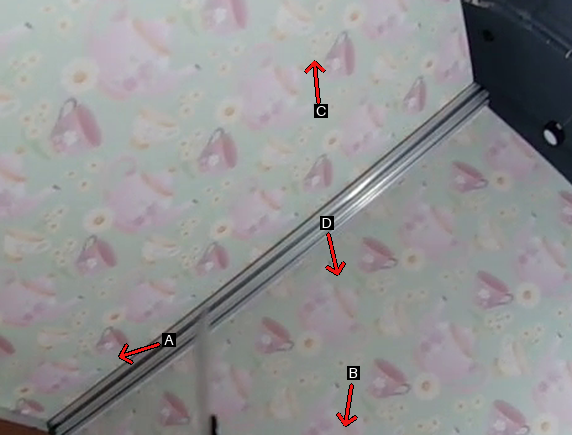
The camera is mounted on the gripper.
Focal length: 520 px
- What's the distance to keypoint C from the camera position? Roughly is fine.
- roughly 25 in
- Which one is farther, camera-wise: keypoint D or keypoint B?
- keypoint D
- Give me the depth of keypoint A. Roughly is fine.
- roughly 31 in
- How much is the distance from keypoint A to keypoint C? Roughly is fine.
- roughly 21 in
